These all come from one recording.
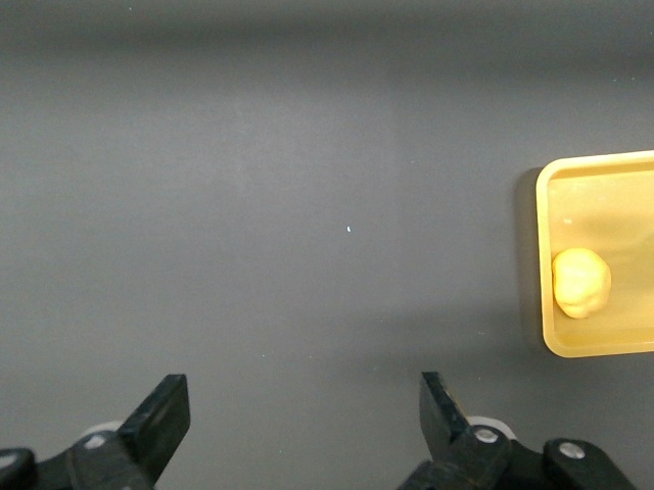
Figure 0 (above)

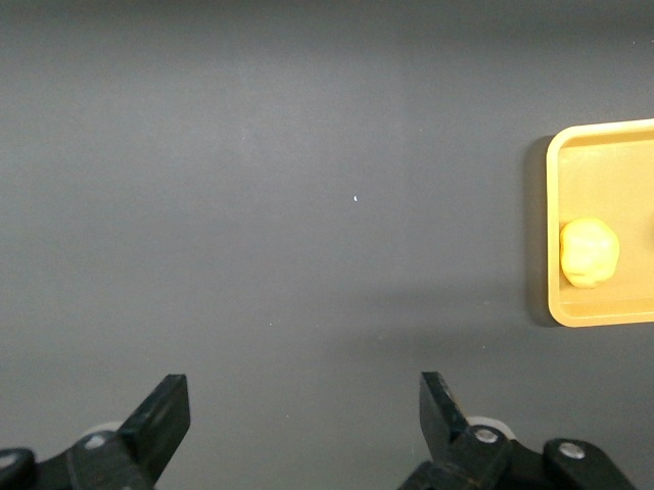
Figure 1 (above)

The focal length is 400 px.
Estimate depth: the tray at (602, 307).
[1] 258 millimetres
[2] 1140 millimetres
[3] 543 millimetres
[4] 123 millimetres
[3]
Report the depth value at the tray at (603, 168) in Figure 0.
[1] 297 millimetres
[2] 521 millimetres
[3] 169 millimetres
[2]
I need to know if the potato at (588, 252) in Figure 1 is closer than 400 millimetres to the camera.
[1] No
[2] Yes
[1]
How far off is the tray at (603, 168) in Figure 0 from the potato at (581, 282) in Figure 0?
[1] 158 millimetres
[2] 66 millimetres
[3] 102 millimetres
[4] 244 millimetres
[1]
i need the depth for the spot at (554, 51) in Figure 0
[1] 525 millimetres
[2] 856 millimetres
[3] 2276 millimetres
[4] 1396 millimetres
[1]
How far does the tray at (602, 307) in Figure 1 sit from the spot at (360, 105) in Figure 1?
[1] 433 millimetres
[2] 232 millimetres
[1]
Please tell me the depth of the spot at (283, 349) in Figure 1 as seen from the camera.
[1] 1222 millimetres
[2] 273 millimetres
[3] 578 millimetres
[3]
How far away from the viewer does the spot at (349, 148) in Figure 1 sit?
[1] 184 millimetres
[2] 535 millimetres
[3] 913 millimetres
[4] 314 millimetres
[2]
